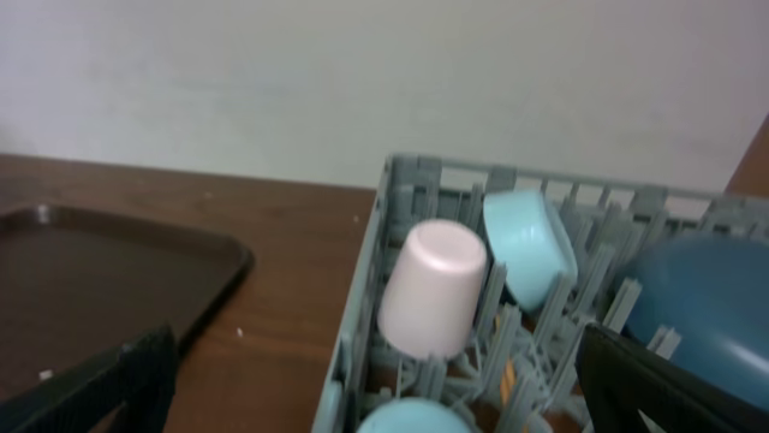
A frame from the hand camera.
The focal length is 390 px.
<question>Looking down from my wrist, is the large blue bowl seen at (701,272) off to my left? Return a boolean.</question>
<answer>false</answer>
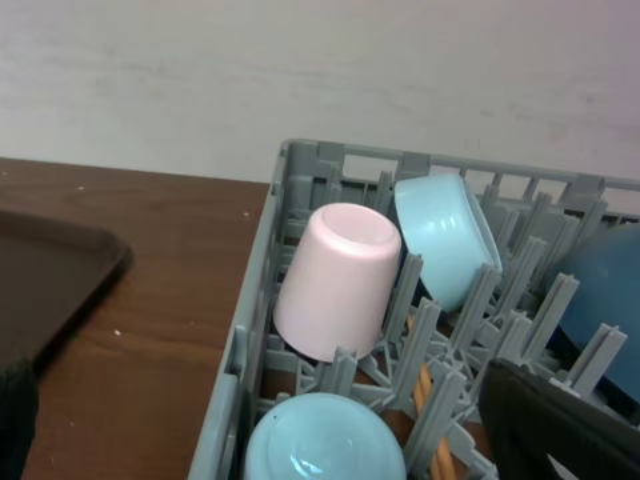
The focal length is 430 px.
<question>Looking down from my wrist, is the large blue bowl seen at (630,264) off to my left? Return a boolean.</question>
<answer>false</answer>
